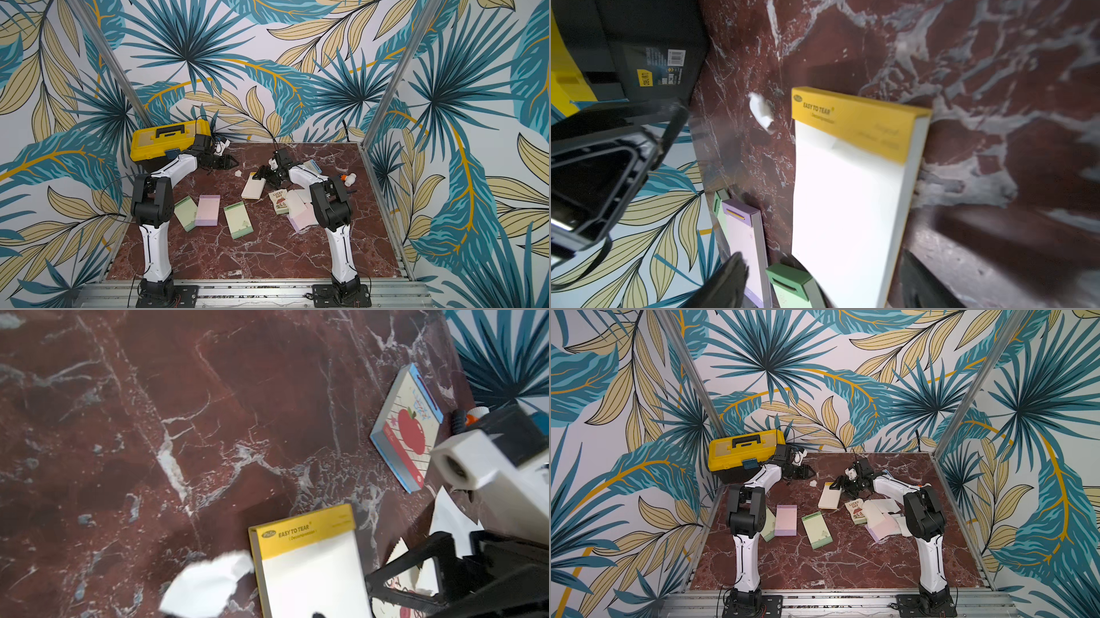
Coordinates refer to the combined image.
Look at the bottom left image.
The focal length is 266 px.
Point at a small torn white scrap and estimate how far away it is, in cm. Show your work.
Pixel: (206, 588)
Opposite edges: (185, 567), (229, 600)
Size in pixels = sqrt((229 - 185)^2 + (600 - 567)^2) = 55 px
True size ≈ 3.8 cm
Distance = focal length * true size / size in pixels = 266 * 3.8 / 55 = 18.4 cm
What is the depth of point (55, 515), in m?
0.14
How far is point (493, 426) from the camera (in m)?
0.16
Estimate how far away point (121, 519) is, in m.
0.15
